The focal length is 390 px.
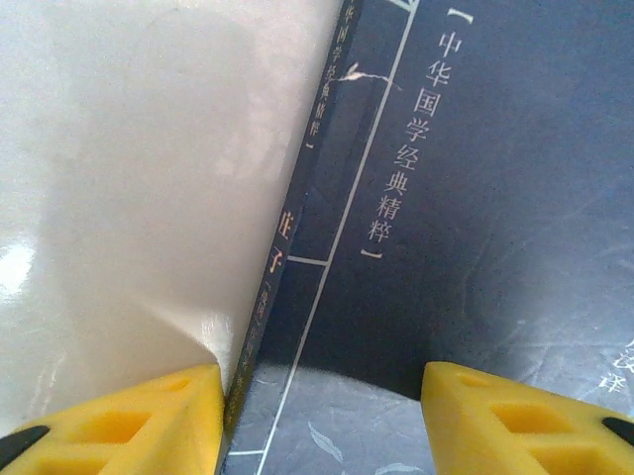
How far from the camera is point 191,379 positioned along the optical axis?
0.266 ft

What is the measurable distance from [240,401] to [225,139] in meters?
0.06

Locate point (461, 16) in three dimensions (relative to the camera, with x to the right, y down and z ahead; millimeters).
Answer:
(26, -40, 69)

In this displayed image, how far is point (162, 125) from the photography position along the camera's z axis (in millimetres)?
68

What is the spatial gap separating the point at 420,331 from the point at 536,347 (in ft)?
0.11

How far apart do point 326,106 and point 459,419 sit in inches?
2.44

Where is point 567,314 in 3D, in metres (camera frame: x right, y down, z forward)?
(0.062, 0.019, 0.096)

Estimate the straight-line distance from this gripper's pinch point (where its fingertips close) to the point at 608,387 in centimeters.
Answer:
8.0

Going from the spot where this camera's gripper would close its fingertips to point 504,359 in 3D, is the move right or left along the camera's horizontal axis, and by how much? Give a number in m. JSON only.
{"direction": "right", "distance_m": 0.045}

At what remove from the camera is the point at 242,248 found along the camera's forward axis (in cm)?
8.1

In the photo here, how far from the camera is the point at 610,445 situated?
5.6cm

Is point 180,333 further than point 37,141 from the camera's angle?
Yes

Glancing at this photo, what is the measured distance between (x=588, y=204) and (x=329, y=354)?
0.222 ft

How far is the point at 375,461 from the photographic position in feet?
0.33

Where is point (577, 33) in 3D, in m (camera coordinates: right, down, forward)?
(0.050, -0.039, 0.074)

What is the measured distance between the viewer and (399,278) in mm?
84

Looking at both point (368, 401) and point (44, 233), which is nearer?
point (44, 233)

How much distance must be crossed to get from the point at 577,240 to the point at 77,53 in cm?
10.7

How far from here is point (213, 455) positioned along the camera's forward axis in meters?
0.09

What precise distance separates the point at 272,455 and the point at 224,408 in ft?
0.05

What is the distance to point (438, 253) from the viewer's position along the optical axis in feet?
0.28

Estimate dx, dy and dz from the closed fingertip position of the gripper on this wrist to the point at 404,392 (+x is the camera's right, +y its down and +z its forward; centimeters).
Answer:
(2.0, 0.3, 0.1)

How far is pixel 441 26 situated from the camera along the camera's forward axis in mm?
69
